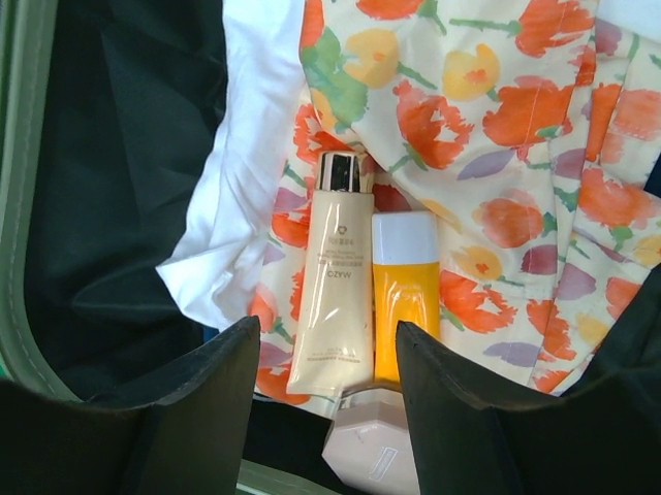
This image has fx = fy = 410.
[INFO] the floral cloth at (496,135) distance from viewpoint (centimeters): 19.9
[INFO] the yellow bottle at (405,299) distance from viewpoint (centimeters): 21.6
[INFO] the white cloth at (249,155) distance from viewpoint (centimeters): 23.3
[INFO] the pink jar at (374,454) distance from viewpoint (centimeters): 21.3
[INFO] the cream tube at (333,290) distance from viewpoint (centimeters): 22.2
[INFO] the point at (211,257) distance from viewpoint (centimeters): 23.1
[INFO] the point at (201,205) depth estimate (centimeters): 25.4
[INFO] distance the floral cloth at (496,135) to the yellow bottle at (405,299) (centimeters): 9.5
